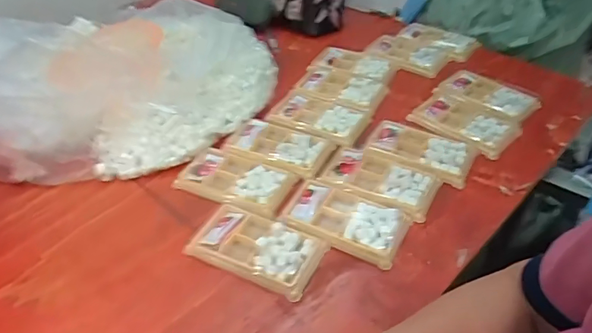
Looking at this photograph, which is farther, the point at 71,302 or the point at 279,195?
the point at 279,195

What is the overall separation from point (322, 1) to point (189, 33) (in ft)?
0.84

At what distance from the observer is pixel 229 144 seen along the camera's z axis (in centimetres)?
63.1

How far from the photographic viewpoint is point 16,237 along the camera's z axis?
0.53 metres

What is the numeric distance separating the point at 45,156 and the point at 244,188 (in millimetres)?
257

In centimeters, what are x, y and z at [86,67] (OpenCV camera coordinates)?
(-25.8, -12.2, 57.5)

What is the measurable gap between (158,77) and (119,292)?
0.922 feet

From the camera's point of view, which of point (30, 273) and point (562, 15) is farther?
point (562, 15)

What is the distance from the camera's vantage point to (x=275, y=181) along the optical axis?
57.8 centimetres

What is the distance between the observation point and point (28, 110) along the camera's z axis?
0.58 m

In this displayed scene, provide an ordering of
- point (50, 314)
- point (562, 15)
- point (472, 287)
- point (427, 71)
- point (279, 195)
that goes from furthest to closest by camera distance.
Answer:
point (562, 15)
point (427, 71)
point (279, 195)
point (50, 314)
point (472, 287)

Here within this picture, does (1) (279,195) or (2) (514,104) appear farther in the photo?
(2) (514,104)

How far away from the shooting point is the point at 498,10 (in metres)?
0.87

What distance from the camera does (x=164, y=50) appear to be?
0.62m

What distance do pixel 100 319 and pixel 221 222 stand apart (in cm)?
15.6

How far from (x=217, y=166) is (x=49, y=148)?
22.0cm

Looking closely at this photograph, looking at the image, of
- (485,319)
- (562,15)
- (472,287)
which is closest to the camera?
(485,319)

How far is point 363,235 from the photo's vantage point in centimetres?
51.0

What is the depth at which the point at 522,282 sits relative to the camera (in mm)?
386

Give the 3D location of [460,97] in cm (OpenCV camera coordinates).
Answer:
(24.4, -10.2, 69.1)

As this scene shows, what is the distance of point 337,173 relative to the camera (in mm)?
586

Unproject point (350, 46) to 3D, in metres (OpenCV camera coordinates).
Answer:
(0.095, -0.211, 0.816)

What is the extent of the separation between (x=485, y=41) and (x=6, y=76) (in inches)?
29.11
